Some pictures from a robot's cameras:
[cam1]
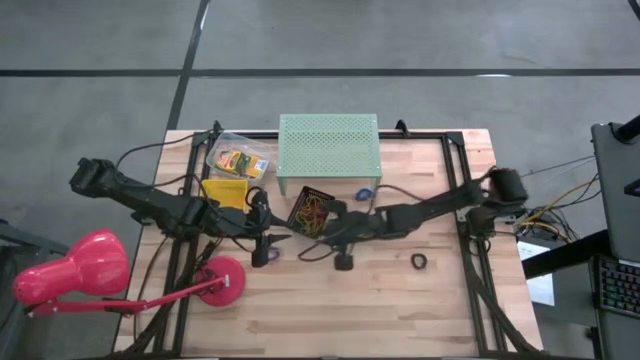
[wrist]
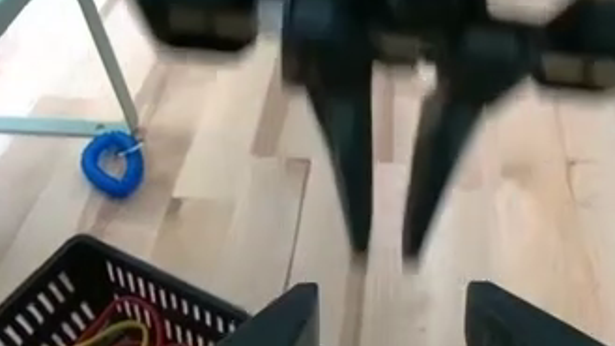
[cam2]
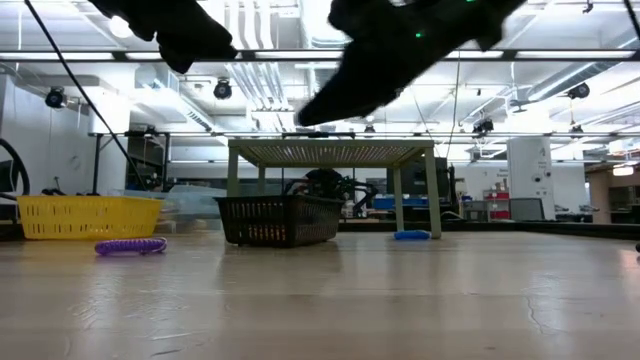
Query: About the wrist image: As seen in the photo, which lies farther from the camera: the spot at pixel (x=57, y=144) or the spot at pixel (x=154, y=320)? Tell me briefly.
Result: The spot at pixel (x=57, y=144).
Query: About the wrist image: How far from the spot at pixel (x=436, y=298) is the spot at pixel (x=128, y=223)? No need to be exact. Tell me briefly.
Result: Somewhere around 20 cm.
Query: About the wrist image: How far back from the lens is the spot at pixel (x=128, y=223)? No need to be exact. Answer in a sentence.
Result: It's about 39 cm away.
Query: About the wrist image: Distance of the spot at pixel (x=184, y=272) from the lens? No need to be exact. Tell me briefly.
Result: Close to 36 cm.
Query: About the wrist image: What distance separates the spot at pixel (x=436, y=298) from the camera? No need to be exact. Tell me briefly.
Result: Approximately 34 cm.
